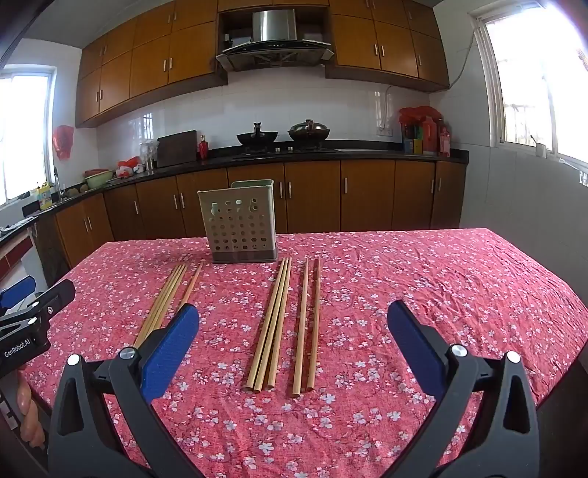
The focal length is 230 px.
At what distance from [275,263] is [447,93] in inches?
88.93

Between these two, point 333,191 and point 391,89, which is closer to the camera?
point 333,191

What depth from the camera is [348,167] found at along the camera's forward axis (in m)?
1.435

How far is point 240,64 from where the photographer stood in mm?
1437

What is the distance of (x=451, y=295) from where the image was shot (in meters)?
0.282

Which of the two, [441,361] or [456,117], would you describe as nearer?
[441,361]

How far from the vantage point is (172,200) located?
143.9 cm

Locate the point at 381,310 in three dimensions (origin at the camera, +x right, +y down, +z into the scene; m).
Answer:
(0.118, 0.095, 0.278)

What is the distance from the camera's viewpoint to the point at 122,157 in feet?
5.778

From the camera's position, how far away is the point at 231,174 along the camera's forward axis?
1.406m

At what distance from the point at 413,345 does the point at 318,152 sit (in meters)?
1.555

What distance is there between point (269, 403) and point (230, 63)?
2020mm

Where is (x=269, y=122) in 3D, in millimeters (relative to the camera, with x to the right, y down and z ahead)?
(-207, -1010, 1790)

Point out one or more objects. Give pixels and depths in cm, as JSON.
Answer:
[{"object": "perforated utensil holder", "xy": [239, 230], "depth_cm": 39.4}]

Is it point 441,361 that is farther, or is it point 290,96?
point 290,96

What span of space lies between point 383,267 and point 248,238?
248 mm

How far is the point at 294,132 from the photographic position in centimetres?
154.7

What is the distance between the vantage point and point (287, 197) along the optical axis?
149.6 cm
